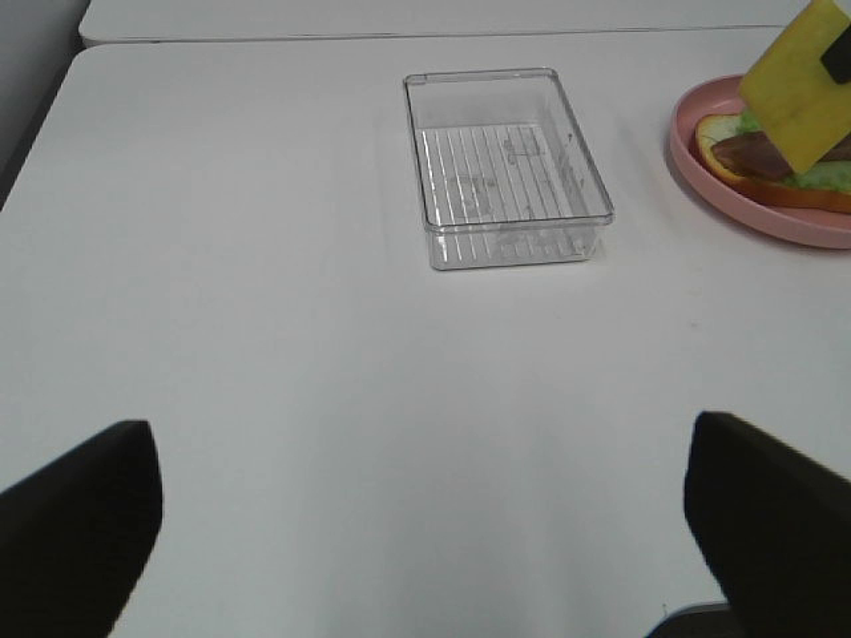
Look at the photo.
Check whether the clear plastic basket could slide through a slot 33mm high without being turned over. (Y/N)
N
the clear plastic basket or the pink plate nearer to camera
pink plate
